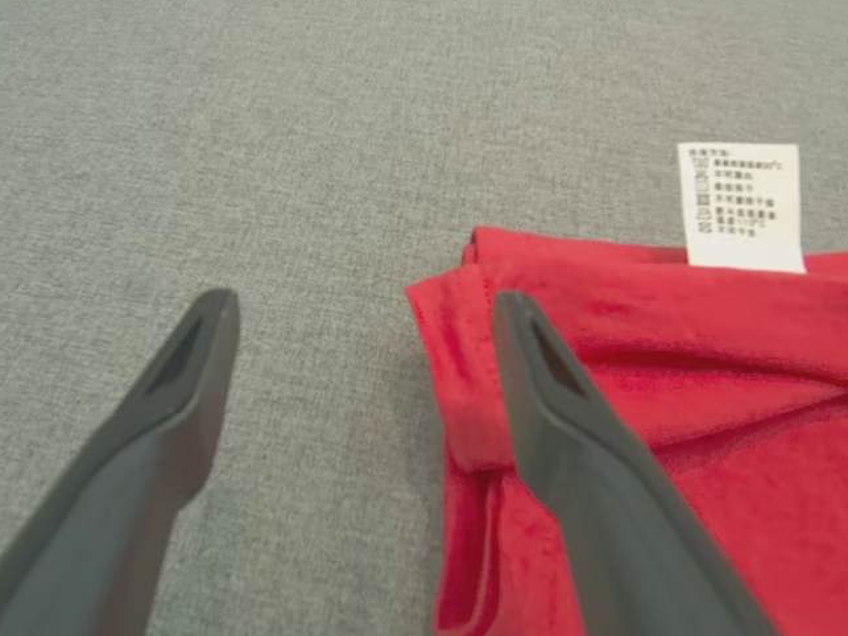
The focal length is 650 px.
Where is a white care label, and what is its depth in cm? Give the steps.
Position in the image: (741, 186)
Edges: (683, 211), (800, 204)
Size in the image = sqrt((800 - 683)^2 + (211 - 204)^2) = 117 px
Physical size ≈ 2.5 cm
Distance = focal length * physical size / size in the image = 650 * 2.5 / 117 = 13.9 cm
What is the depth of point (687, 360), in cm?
13.1
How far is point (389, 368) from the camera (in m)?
0.159
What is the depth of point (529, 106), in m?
0.231
